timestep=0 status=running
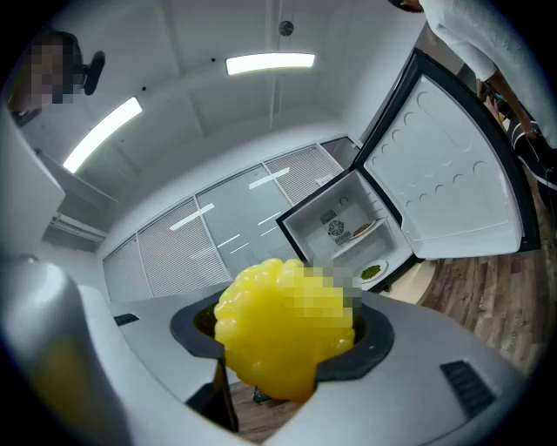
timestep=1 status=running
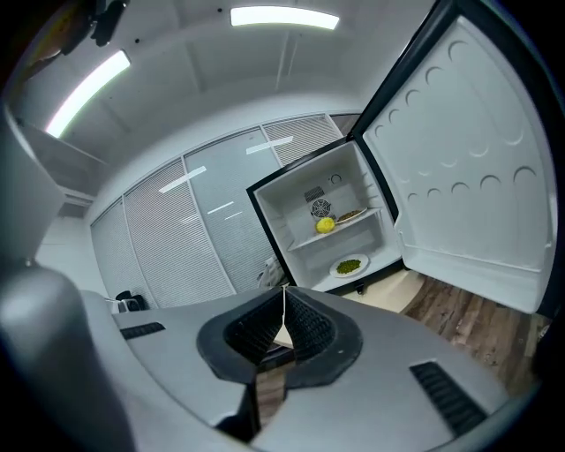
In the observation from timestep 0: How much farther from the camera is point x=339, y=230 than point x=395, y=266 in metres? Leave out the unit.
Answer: 0.25
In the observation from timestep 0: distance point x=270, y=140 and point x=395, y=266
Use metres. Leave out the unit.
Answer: 2.40
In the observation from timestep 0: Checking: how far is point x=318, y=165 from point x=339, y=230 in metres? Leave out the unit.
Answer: 1.67
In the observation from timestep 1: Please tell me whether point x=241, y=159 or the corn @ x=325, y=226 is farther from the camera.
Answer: point x=241, y=159
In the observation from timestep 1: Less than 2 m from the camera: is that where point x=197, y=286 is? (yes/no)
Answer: Yes
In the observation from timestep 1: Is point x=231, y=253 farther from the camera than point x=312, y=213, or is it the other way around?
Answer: point x=231, y=253
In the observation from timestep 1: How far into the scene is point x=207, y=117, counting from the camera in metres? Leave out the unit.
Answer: 1.46
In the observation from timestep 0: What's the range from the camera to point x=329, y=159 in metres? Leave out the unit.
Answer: 2.03
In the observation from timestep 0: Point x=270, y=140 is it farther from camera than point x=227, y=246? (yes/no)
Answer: Yes
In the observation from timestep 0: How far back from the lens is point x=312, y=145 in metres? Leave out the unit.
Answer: 2.12
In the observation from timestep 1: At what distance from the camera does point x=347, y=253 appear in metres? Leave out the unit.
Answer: 0.56
